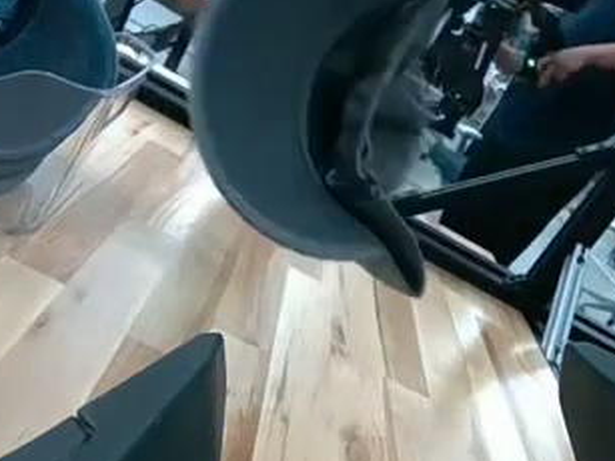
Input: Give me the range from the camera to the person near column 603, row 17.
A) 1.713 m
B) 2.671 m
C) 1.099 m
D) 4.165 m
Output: A) 1.713 m
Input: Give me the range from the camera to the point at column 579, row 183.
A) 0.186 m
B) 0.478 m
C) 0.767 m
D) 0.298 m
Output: C) 0.767 m
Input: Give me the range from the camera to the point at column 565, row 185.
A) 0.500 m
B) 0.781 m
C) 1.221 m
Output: B) 0.781 m
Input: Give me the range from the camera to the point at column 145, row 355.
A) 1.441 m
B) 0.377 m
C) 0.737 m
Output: B) 0.377 m
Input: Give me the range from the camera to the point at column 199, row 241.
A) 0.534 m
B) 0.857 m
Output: A) 0.534 m
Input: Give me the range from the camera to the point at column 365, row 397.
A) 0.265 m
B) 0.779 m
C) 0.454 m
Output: C) 0.454 m
